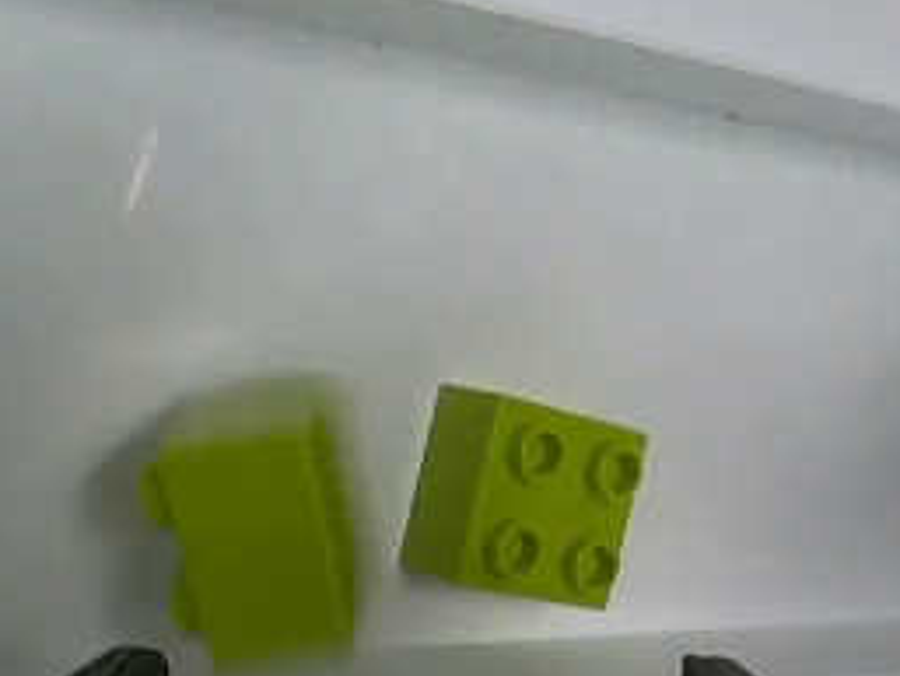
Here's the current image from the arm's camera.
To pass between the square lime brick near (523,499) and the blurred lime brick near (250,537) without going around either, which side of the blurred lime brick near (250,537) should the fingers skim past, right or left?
right
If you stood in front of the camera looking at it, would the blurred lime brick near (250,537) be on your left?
no
